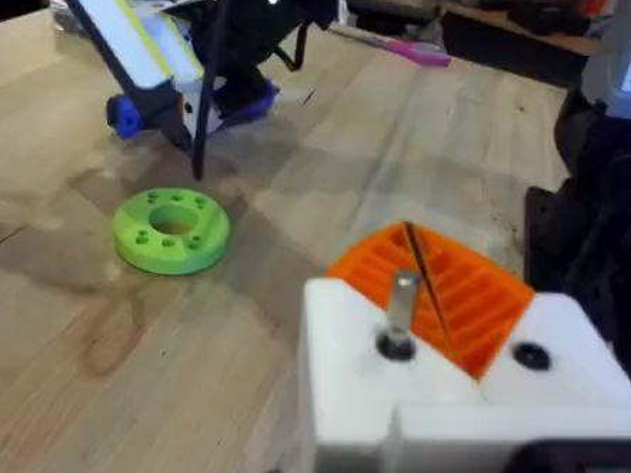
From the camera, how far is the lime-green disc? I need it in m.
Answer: 0.421
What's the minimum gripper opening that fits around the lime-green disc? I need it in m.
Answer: 0.085
